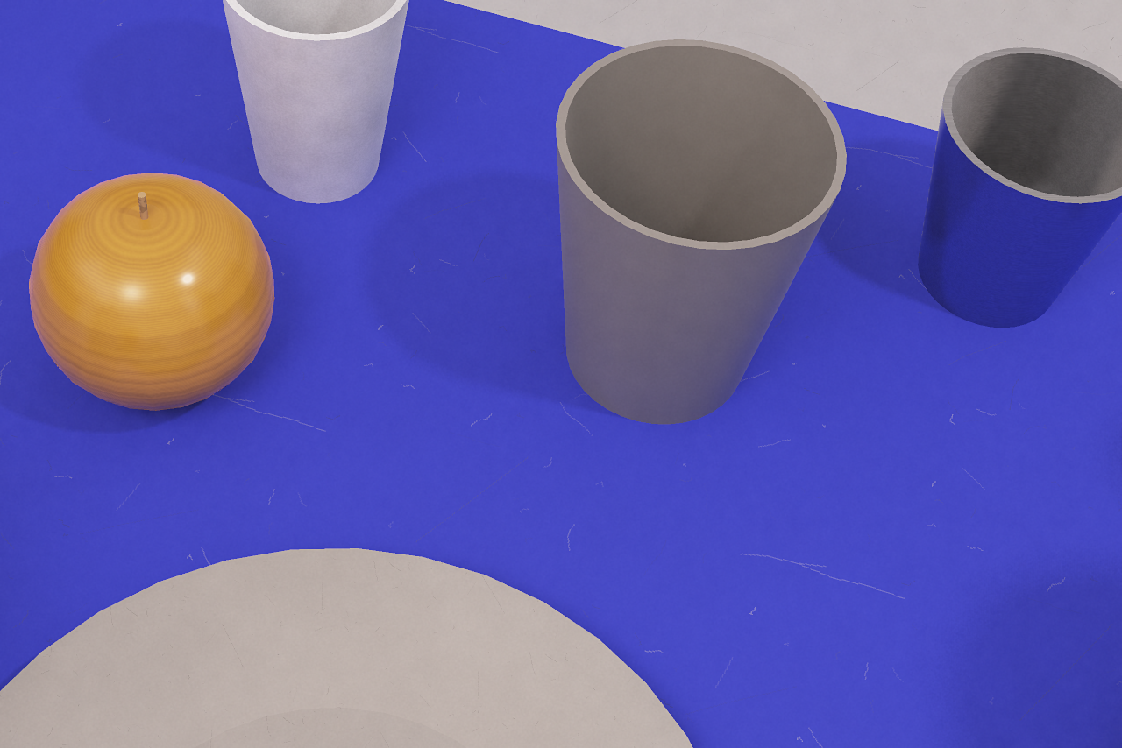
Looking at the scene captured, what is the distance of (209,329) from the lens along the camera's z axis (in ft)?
1.90

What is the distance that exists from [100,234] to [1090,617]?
0.34 metres

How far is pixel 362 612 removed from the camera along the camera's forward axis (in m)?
0.57

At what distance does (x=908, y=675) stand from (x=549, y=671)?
0.386 feet

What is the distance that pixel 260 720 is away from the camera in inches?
21.76

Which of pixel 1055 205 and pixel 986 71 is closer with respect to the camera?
pixel 1055 205

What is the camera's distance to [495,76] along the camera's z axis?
2.424 feet

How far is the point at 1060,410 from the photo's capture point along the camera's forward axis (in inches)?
26.03

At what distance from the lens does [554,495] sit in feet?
2.03

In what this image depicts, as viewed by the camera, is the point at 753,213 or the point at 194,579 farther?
the point at 753,213

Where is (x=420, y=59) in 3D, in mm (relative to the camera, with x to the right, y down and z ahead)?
(-57, -127, 741)

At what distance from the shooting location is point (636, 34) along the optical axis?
175.3cm

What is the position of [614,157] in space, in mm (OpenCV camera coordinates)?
(18, -74, 624)

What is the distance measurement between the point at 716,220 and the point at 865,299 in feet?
0.24

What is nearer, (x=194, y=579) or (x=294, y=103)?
(x=194, y=579)

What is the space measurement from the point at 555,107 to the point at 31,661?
30.8 centimetres

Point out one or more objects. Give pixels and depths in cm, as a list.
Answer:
- cup (692, 179): 63.9 cm

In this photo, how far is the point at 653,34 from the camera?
1.75 m
